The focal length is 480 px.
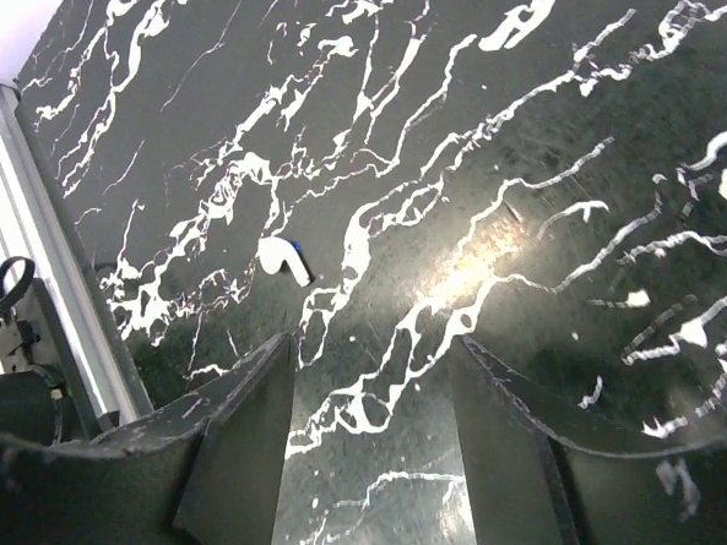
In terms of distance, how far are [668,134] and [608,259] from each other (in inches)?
1.94

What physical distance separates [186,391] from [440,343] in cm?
16.3

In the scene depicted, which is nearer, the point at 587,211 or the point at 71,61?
the point at 587,211

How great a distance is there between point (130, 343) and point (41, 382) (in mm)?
66

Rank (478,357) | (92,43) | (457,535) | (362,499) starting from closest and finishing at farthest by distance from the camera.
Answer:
(478,357) < (457,535) < (362,499) < (92,43)

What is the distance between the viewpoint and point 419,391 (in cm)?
21.3

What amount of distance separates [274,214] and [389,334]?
0.303 ft

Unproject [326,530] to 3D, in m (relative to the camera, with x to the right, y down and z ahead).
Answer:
(-0.018, 0.128, 0.234)

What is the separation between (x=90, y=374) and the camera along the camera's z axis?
32.9 centimetres

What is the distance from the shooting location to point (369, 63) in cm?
23.5

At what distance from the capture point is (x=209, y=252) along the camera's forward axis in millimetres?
282

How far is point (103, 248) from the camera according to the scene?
332mm

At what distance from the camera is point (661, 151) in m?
0.172

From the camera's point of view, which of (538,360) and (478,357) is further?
(538,360)

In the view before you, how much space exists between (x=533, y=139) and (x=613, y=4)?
0.057 m

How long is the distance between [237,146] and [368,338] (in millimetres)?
136

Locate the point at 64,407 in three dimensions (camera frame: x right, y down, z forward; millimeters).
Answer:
(-198, 90, 318)

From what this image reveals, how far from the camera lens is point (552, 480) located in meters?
0.061

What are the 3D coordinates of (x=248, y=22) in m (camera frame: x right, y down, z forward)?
(-0.066, -0.143, 0.276)

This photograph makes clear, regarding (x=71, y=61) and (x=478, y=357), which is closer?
(x=478, y=357)

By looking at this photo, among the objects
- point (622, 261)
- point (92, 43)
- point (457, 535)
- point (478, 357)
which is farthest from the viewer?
point (92, 43)

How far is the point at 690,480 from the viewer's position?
1.54 inches

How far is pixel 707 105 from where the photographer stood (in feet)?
0.543
